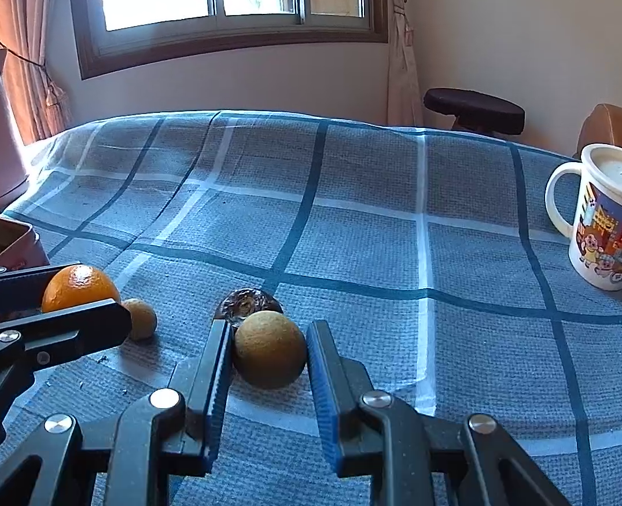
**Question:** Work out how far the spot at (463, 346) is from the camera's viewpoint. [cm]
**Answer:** 19.3 cm

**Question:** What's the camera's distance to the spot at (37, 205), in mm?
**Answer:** 324 mm

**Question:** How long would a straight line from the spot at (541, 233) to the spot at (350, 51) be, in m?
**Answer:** 1.887 m

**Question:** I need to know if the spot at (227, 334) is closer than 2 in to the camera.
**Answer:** No

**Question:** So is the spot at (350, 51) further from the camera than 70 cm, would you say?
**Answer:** Yes

